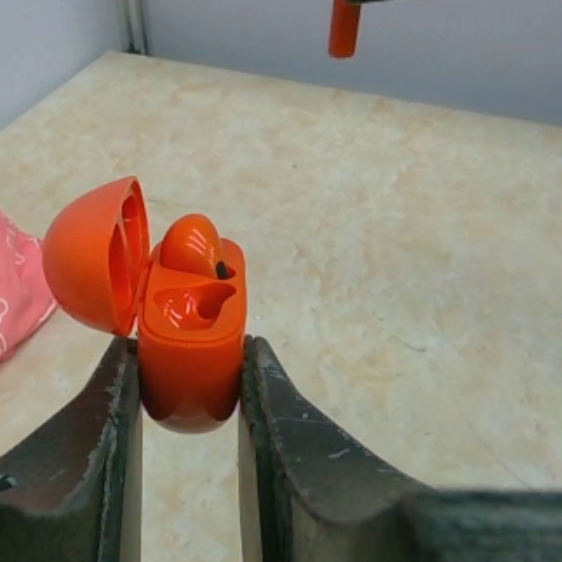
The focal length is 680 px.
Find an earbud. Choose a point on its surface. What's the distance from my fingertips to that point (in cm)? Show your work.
Where the fingertips would meet: at (195, 355), depth ≈ 14.9 cm
Earbud: at (192, 240), depth ≈ 13.9 cm
Ahead = object depth - fingertip depth = 13.9 - 14.9 = -1.0 cm
Right of the fingertips ≈ -0.1 cm
Down from the fingertips ≈ -2.5 cm
Straight-line distance = √(ahead² + right² + down²) = √((-1.0)² + (-0.1)² + (-2.5)²) = 2.7 cm
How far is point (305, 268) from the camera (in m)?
0.573
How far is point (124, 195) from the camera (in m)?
0.132
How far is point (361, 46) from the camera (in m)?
0.812
